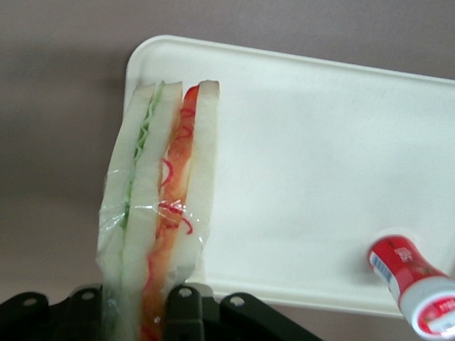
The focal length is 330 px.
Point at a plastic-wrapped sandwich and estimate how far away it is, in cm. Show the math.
Position in the image: (156, 206)
Opposite edges: (102, 206), (209, 214)
Span in the image = √((209 − 102)² + (214 − 206)²) = 107 px
Real span ≈ 4.3 cm
Depth = focal length × real span ÷ span in the image = 330 × 4.3 ÷ 107 = 13.3 cm
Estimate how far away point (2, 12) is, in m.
0.279
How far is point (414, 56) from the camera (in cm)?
29.0
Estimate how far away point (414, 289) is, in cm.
28.7
